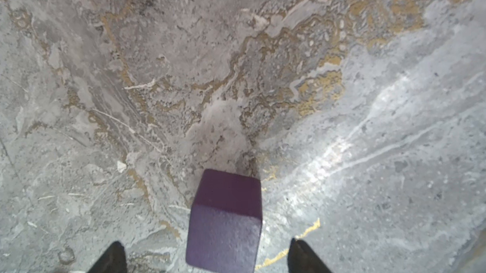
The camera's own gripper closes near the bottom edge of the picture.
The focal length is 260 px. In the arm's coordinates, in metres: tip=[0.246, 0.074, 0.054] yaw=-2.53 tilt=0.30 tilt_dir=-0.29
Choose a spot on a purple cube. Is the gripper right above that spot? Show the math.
Purple cube: pixel (223, 221)
Where the gripper would land: (219, 229)
Error right in the image ≈ 0.001 m
Error up in the image ≈ 0.004 m
Image right, in the arm's axes = (cos(yaw), sin(yaw)) = (cos(-2.53), sin(-2.53)) = (-0.819, -0.574)
Image up, in the arm's axes = (-sin(yaw), cos(yaw)) = (0.574, -0.819)
Move = error right × image right + error up × image up = 0.001 × (-0.819, -0.574) + 0.004 × (0.574, -0.819) = (0.001, -0.004) m
New position = tip + move = (0.246, 0.074) + (0.001, -0.004) = (0.247, 0.070) m
Distance to move = √(0.001² + (-0.004)²) = 0.004 m
Lined up (within 0.02 m)? 0.004 < 0.02, so yes
